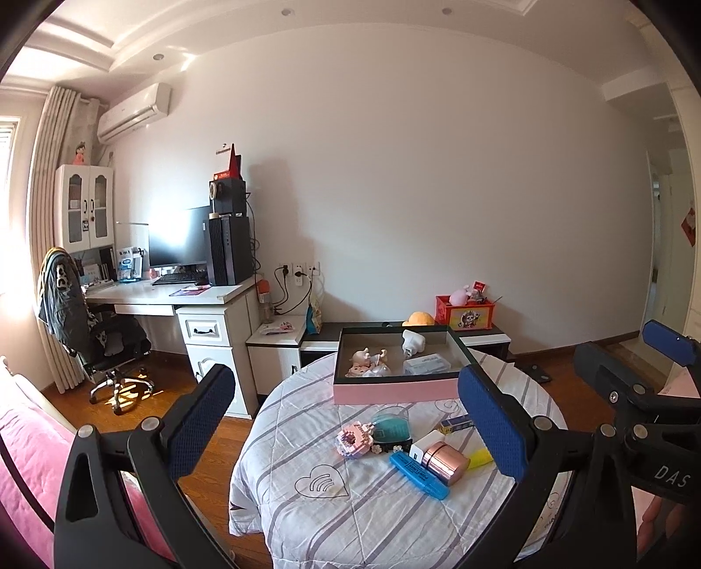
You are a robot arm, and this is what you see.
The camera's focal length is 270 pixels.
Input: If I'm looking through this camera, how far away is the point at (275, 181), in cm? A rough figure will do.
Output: 154 cm
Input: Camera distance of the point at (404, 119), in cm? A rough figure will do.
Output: 143 cm
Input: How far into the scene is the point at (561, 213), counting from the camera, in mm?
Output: 1469 mm
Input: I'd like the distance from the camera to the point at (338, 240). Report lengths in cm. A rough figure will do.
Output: 161 cm
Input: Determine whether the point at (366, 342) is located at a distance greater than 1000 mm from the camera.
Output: no
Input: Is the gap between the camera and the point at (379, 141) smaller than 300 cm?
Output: yes
